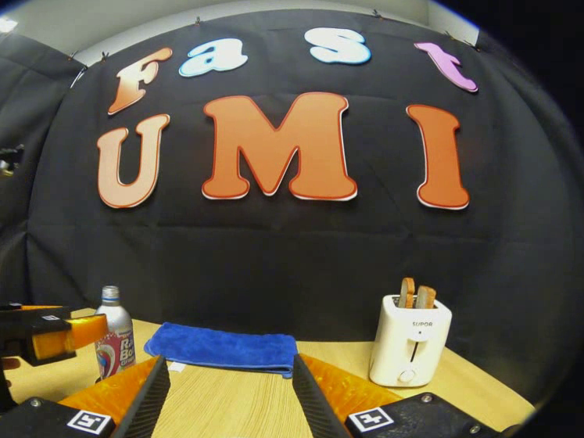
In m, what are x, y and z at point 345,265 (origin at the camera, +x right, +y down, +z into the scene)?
(0.129, 0.117, 0.565)

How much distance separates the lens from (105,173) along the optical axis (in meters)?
0.620

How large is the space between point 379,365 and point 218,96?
825 millimetres

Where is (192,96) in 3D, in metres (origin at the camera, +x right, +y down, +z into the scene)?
(-0.267, -0.438, 0.637)

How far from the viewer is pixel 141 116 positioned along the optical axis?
64.5 centimetres

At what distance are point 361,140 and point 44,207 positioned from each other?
1064 millimetres

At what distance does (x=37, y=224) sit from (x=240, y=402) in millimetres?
947

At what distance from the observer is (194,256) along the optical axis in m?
0.587

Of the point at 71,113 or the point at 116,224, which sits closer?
the point at 116,224

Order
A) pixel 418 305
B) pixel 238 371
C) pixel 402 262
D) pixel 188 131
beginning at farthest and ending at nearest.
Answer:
pixel 188 131, pixel 402 262, pixel 418 305, pixel 238 371

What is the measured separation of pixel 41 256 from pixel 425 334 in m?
1.116

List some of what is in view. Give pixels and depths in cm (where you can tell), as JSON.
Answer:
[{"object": "toaster", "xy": [409, 338], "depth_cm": 33.2}, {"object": "water bottle", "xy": [113, 338]}, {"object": "blue towel", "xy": [221, 347], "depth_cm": 46.7}]

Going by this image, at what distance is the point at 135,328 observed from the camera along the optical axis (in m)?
0.509

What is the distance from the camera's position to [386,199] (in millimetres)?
562

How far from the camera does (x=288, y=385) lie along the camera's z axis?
0.362m

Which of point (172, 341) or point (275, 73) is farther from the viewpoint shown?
point (275, 73)

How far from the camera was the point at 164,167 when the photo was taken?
610mm

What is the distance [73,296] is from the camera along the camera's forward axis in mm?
560
